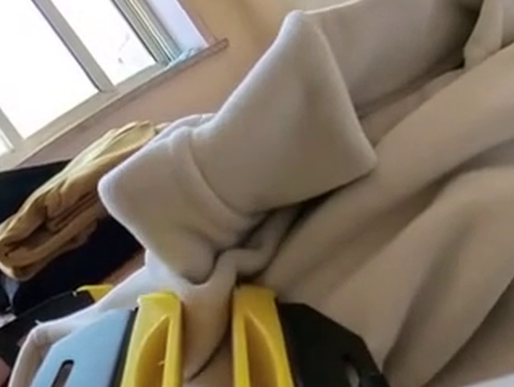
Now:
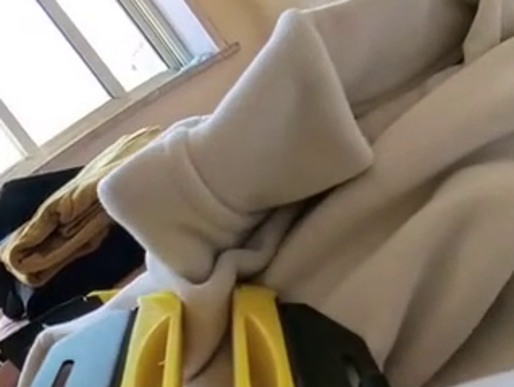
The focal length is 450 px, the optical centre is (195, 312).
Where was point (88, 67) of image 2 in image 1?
[75, 59]
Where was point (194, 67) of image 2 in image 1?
[183, 62]
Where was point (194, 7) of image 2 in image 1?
[184, 2]
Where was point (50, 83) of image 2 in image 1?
[37, 75]
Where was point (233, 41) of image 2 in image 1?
[222, 37]
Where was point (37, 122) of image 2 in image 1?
[23, 114]
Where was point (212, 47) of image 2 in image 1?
[201, 42]
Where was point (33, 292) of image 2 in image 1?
[18, 286]
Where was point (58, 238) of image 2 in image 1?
[45, 233]
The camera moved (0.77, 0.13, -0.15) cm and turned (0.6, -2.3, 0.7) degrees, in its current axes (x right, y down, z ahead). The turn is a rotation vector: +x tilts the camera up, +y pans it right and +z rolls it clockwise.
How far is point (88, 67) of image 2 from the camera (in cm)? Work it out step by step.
Match in image 1: (75, 59)
Lens distortion: too large to triangulate
Depth by eye ~ 202.9 cm
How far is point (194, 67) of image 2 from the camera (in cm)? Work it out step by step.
Match in image 1: (183, 62)
Lens distortion: too large to triangulate
Depth by eye ~ 196.3 cm
